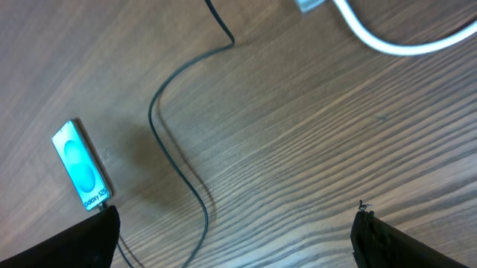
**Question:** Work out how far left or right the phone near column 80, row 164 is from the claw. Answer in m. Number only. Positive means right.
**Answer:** -0.259

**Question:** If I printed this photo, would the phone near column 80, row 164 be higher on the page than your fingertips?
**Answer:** yes

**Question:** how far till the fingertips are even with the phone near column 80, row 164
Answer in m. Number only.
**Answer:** 0.265

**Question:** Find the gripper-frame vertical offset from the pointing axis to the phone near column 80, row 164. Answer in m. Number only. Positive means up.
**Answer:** -0.139

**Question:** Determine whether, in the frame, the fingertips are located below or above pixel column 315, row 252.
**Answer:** above

